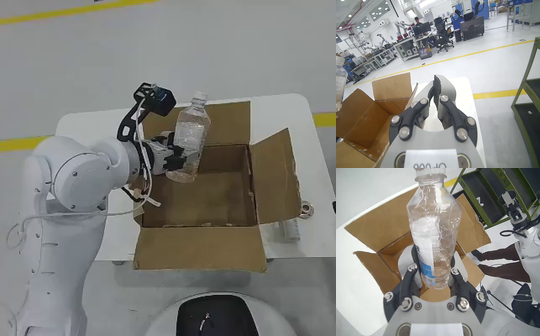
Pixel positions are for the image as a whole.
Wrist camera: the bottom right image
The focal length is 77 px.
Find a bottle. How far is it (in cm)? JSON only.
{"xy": [434, 235], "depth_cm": 8.0}
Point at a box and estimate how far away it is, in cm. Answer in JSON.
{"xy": [384, 220], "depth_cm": 23.2}
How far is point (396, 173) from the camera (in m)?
1.083
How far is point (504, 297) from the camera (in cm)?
131.1
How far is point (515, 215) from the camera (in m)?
0.258
